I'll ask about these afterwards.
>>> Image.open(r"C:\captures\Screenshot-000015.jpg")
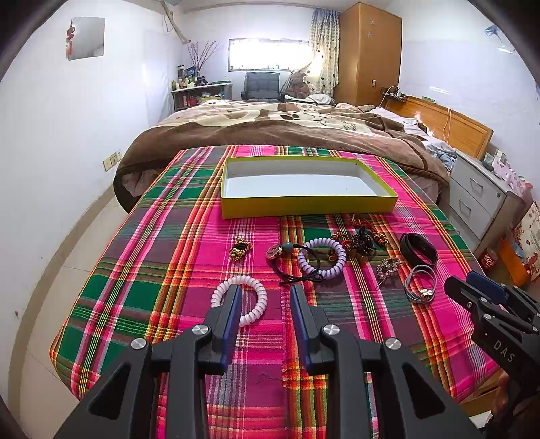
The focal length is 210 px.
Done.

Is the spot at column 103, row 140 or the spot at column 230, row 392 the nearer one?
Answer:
spot at column 230, row 392
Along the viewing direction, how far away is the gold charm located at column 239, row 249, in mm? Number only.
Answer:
231
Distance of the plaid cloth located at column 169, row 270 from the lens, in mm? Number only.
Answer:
212
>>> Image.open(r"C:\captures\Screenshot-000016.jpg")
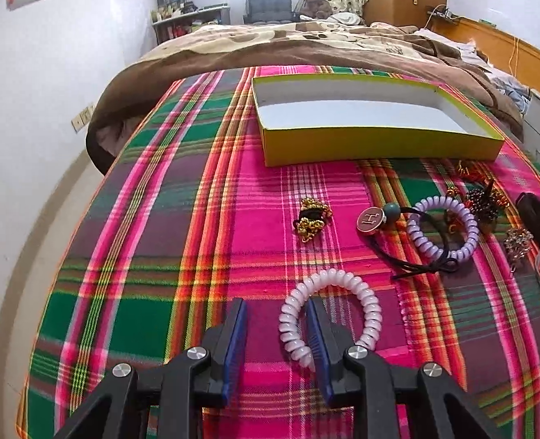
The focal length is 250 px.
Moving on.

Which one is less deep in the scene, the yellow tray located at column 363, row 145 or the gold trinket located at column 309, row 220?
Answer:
gold trinket
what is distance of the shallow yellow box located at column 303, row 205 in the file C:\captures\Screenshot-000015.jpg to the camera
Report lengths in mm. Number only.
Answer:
278
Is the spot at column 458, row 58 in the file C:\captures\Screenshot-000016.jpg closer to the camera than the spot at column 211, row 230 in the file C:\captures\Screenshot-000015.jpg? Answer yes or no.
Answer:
no
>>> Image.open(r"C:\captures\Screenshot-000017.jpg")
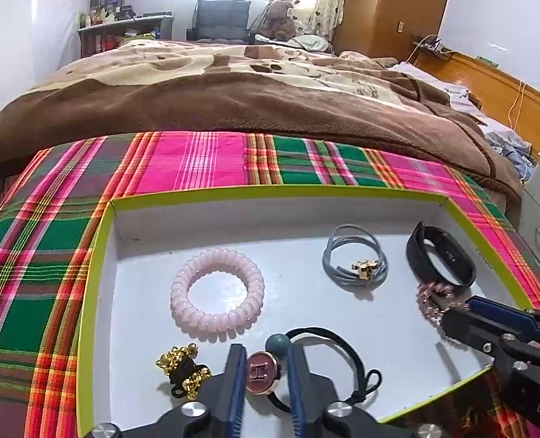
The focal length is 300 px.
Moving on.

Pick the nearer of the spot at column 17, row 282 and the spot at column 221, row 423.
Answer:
spot at column 221, row 423
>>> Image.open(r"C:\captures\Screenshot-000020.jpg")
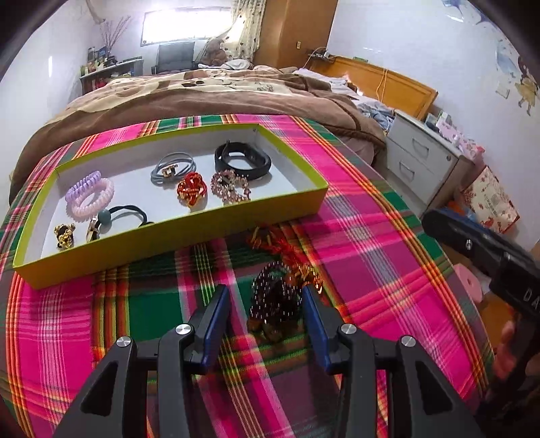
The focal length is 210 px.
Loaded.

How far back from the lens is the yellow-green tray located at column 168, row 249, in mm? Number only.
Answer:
135
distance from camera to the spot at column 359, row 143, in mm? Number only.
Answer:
792
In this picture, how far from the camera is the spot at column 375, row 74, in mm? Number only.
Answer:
1075
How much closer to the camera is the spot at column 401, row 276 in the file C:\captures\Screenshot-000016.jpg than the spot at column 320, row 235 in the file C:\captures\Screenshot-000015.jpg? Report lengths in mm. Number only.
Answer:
135
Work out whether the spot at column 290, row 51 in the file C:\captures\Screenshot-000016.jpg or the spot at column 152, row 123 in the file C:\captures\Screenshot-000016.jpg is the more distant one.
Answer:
spot at column 290, row 51 in the file C:\captures\Screenshot-000016.jpg
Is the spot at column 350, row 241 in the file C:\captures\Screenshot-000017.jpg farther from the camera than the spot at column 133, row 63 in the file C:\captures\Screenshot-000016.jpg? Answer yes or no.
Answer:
no
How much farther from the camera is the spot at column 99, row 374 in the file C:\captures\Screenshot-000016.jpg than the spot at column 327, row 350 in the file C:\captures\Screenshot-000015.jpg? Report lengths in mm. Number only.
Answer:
27
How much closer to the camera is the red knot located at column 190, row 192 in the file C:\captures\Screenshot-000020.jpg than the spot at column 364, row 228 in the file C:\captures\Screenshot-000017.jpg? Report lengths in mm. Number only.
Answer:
63
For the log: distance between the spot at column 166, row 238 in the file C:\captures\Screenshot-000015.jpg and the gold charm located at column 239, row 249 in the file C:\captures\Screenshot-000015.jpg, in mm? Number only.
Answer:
104
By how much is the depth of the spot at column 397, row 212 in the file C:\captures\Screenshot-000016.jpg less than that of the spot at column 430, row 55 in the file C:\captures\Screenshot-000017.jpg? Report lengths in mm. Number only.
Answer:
1570
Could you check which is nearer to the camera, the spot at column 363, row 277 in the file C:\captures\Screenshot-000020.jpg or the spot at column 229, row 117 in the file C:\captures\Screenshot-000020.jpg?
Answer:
spot at column 363, row 277 in the file C:\captures\Screenshot-000020.jpg
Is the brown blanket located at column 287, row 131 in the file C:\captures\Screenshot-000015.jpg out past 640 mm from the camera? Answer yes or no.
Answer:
yes
